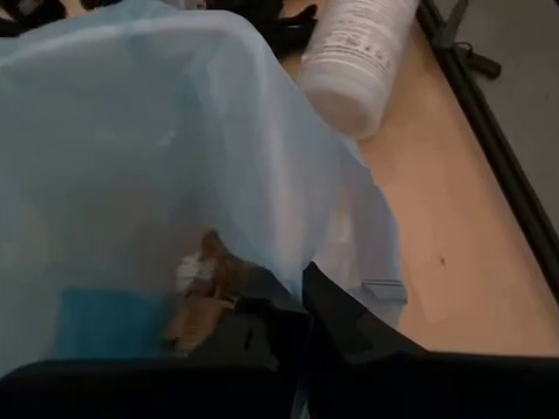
(1) Answer this for the image: the spot at pixel (452, 224) closer to the camera than the spot at pixel (348, 306)? (yes/no)
Solution: no
(2) What's the as-the-crow-flies distance from the spot at pixel (452, 224) to the spot at pixel (277, 26)? Use a full sentence.
Solution: The real-world distance between the spot at pixel (452, 224) and the spot at pixel (277, 26) is approximately 0.339 m.
(3) Distance from camera to the spot at pixel (277, 26) minus distance to the spot at pixel (209, 368): what is it? Use a full sentence.
Solution: The extra depth of the spot at pixel (277, 26) over the spot at pixel (209, 368) is 0.481 m.
(4) Which one is deeper in the image, the spot at pixel (521, 96) or the spot at pixel (330, 291)? Use a full sentence.
Solution: Of the spot at pixel (330, 291) and the spot at pixel (521, 96), the one farther from the camera is the spot at pixel (521, 96).
(5) How far into the scene is the spot at pixel (550, 300), counting from the camera? Tell me briefly.
Solution: The depth of the spot at pixel (550, 300) is 0.402 m.
(6) Between the spot at pixel (330, 291) and the spot at pixel (521, 96), what's the distance? Use a full sentence.
Solution: A string stretched from the spot at pixel (330, 291) to the spot at pixel (521, 96) would measure 1.531 m.
